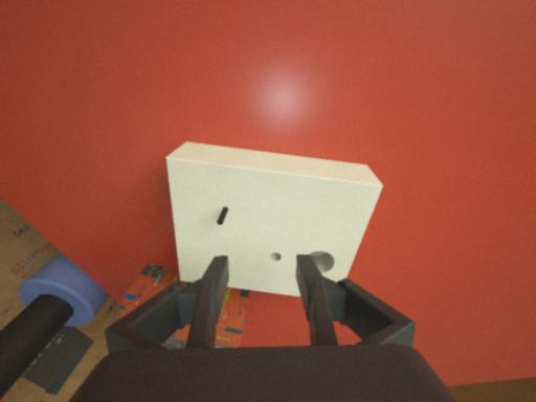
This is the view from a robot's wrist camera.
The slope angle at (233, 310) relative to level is 90 degrees.
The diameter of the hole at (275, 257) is 10mm.
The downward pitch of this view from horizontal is 60 degrees.
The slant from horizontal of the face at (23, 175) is 0 degrees.
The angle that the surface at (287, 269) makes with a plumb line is 90 degrees.
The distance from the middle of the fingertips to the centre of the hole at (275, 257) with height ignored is 27mm.
